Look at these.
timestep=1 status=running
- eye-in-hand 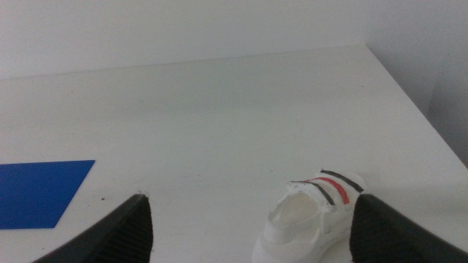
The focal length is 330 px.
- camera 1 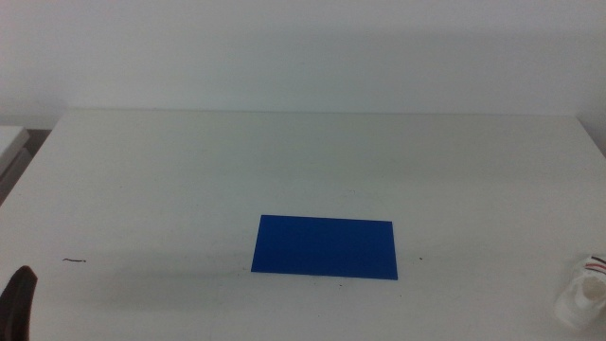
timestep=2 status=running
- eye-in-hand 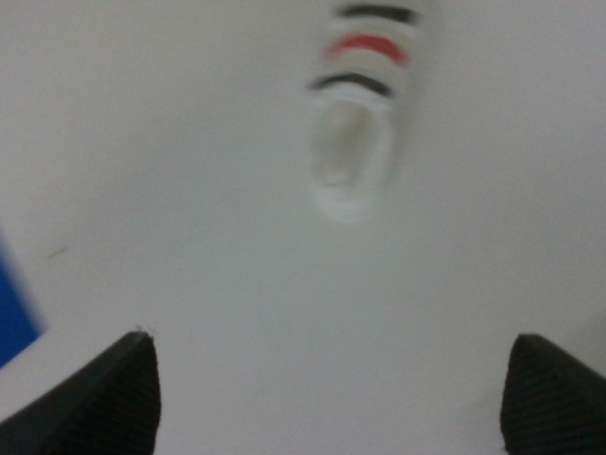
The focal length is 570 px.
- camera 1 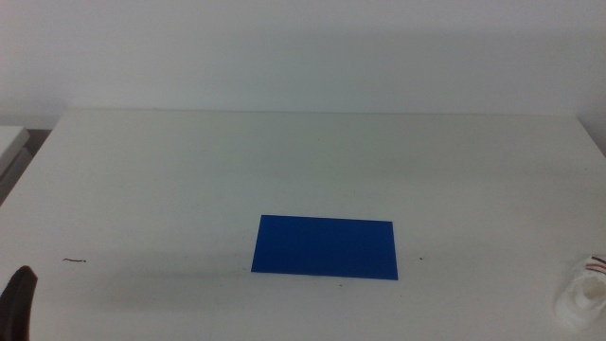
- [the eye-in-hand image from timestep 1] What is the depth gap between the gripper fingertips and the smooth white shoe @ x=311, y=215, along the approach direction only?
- Approximately 10.6 cm.
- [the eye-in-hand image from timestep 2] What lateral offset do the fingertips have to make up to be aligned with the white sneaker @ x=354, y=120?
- Right 2.1 cm.
